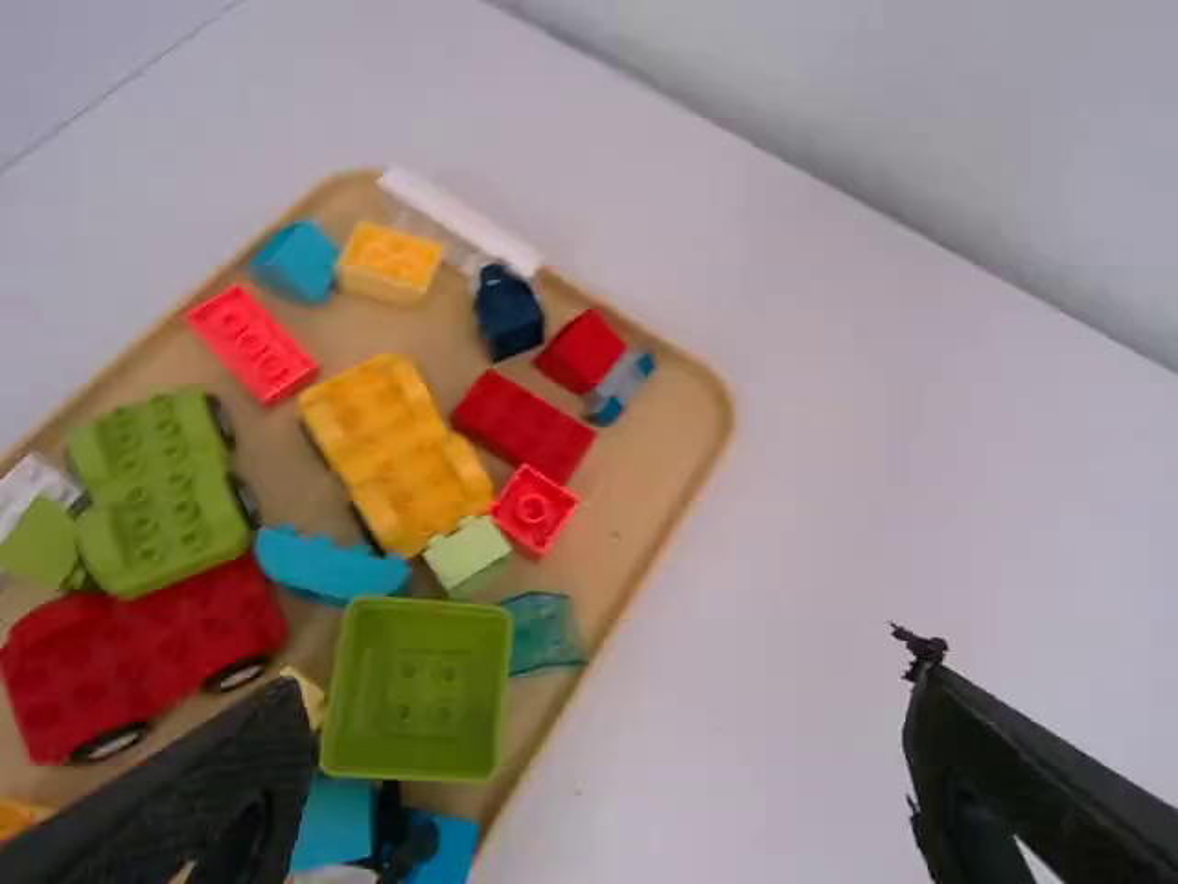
If the photo were cut along a vertical line running between the flat red block @ x=525, y=422 and the blue block @ x=297, y=260, which piece would hold the blue block @ x=297, y=260, the right or left one?
Answer: left
Is it wrong to say the flat red block @ x=525, y=422 isn't to the right of the blue block @ x=297, y=260?
Answer: yes
